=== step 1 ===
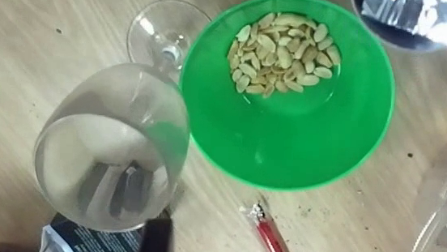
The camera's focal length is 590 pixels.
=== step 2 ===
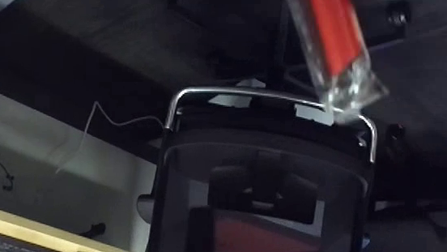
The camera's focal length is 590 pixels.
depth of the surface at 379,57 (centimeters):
194.7
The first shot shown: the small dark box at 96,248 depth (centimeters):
52.5
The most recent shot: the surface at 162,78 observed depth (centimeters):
247.4
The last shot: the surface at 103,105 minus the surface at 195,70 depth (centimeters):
38.9
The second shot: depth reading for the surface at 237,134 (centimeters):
156.0
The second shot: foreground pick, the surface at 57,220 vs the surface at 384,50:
surface at 384,50
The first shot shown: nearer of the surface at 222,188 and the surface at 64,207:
surface at 64,207
